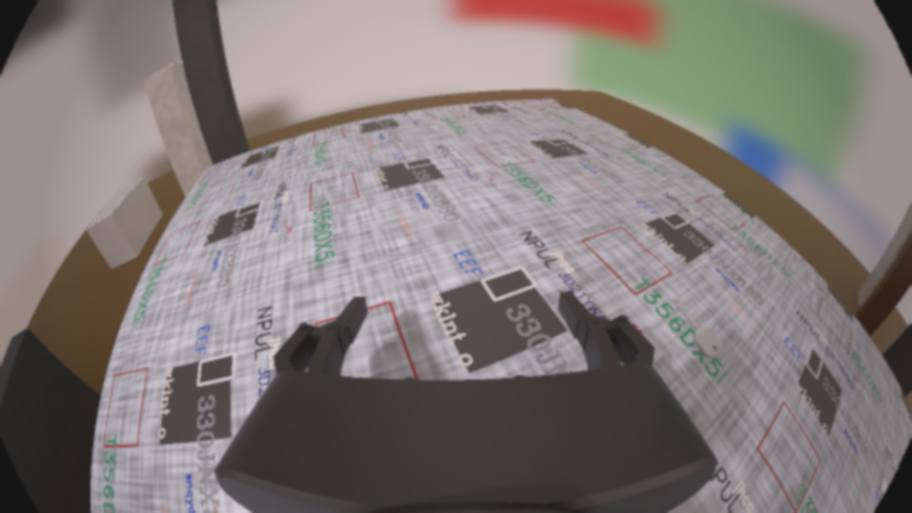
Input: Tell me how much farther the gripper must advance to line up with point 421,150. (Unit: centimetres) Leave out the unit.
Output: 27.8
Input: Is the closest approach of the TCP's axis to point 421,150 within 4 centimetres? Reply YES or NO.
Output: NO
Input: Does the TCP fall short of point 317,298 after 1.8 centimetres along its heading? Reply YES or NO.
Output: YES
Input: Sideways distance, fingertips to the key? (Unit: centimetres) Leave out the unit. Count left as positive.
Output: -17.3
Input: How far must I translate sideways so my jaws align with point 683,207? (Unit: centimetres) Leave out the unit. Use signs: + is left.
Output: -27.0
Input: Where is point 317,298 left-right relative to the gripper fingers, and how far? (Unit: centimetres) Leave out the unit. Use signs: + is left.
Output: 10.6
